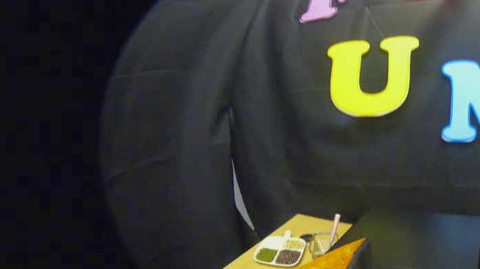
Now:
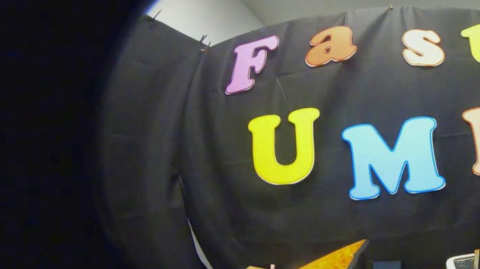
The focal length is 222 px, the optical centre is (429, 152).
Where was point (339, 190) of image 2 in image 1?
[429, 128]
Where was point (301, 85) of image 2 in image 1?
[396, 15]
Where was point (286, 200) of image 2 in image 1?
[363, 135]
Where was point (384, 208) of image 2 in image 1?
[475, 155]
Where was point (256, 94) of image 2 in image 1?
[338, 22]
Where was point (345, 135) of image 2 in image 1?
[445, 69]
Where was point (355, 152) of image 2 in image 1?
[455, 88]
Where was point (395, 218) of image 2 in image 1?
out of view
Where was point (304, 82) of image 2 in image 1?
[399, 13]
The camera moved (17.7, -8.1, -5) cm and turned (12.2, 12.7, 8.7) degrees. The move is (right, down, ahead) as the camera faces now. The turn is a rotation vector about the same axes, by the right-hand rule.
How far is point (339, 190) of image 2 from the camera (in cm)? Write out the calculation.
Match in image 1: (429, 128)
Lens distortion: too large to triangulate
Depth ≈ 73.3 cm
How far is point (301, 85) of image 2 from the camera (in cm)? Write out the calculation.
Match in image 1: (396, 15)
Lens distortion: too large to triangulate
Depth ≈ 74.7 cm
